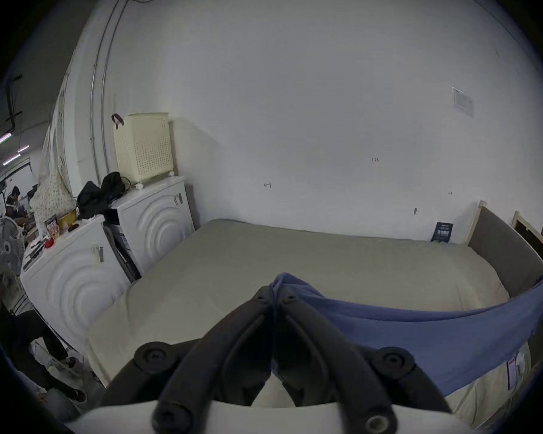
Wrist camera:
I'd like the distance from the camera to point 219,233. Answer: I'd say 106 cm.
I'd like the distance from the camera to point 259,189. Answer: I'd say 110 cm.
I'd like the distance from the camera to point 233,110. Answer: I'd say 93 cm.
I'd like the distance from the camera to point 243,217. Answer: I'd say 123 cm.
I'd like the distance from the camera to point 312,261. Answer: I'd say 79 cm.
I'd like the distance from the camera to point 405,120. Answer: I'd say 65 cm.
